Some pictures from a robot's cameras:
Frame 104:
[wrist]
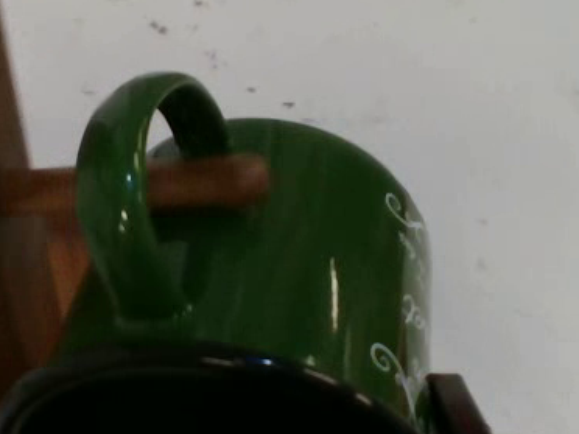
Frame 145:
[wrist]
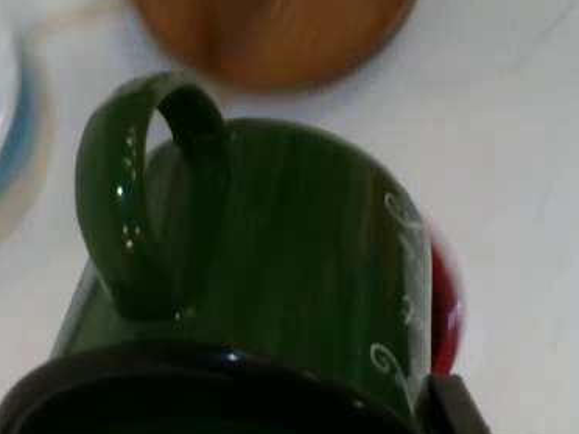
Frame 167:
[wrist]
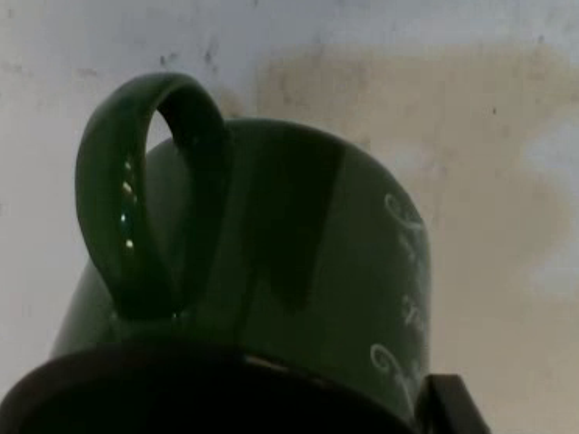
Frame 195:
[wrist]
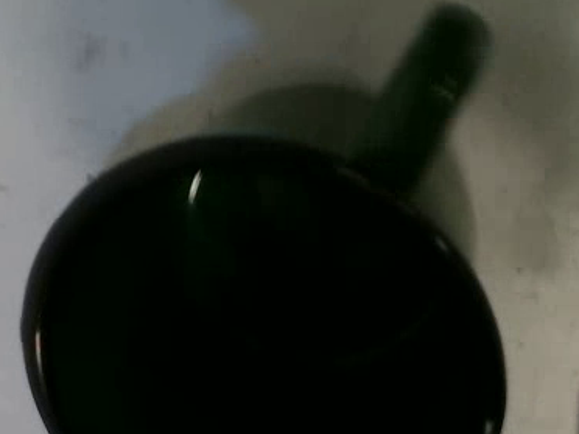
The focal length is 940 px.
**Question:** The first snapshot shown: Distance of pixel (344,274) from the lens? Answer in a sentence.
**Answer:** Seen from the camera, pixel (344,274) lies at a depth of 6.2 inches.

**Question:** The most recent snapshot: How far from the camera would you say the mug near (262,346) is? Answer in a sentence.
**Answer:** The mug near (262,346) has a depth from the camera of 9.2 inches.

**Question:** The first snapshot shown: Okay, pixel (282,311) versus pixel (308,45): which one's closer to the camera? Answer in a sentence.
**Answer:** Of pixel (282,311) and pixel (308,45), the camera is closer to pixel (282,311).

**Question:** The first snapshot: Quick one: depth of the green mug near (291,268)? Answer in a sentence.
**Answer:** The distance from the camera to the green mug near (291,268) is 6.0 inches.

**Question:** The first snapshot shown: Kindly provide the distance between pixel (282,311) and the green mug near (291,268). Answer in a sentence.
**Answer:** In the real scene, pixel (282,311) and the green mug near (291,268) are separated by 0.4 inches, point to point.

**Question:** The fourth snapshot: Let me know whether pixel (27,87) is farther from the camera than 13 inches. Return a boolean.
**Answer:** False

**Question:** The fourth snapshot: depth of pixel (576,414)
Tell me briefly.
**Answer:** Pixel (576,414) is at a depth of 9.7 inches.

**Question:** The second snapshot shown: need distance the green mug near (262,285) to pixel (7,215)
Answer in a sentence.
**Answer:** The distance of the green mug near (262,285) from pixel (7,215) is about 14.1 inches.

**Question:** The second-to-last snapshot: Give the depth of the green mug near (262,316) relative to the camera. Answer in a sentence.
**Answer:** The green mug near (262,316) has a depth from the camera of 5.4 inches.

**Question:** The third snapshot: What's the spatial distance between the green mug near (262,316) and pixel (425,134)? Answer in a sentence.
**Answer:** Going straight from the green mug near (262,316) to pixel (425,134) covers 7.4 inches.

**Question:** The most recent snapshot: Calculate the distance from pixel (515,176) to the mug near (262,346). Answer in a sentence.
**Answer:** The distance from pixel (515,176) to the mug near (262,346) is 2.9 inches.

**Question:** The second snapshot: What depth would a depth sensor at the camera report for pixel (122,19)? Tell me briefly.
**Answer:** The image puts pixel (122,19) at a depth of 18.8 inches.

